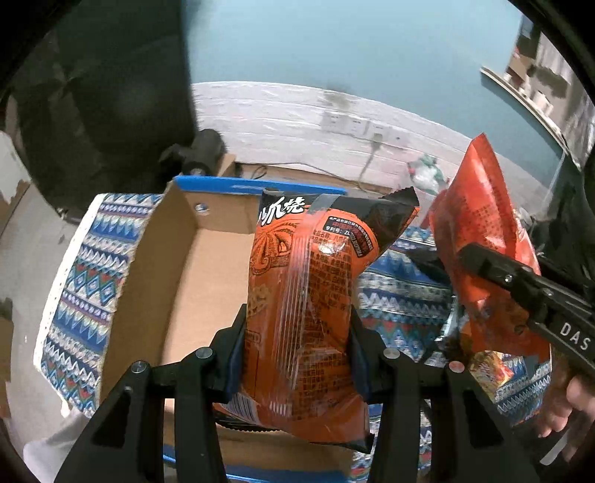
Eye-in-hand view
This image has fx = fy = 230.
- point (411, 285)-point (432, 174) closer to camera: point (411, 285)
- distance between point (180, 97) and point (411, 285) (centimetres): 87.4
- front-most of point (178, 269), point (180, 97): point (178, 269)
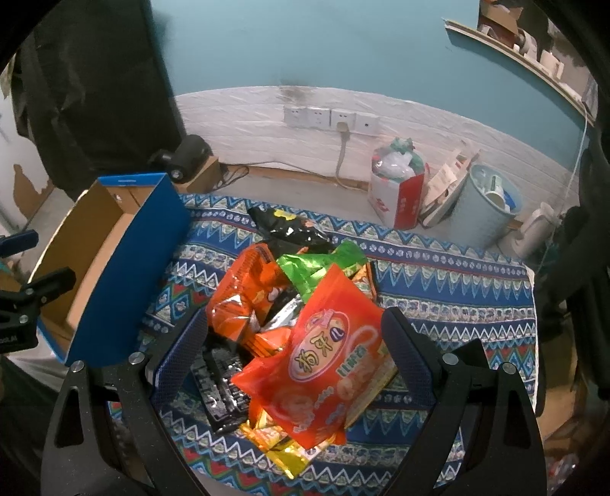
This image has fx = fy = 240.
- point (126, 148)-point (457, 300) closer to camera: point (457, 300)
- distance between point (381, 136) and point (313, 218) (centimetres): 57.9
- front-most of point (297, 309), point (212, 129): point (297, 309)
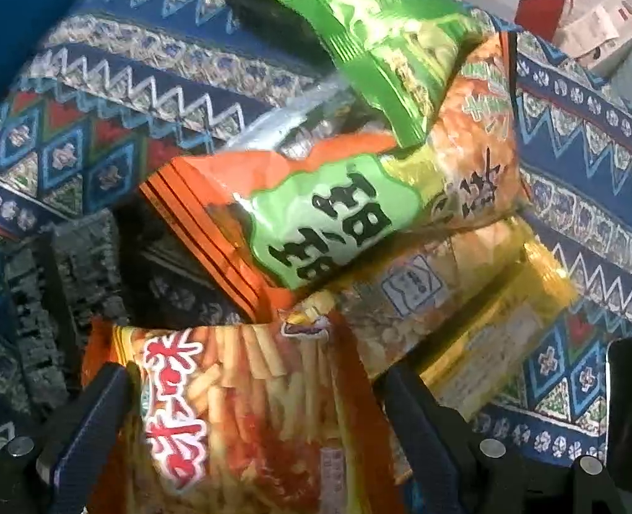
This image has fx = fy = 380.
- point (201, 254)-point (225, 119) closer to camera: point (201, 254)
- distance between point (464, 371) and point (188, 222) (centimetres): 11.9
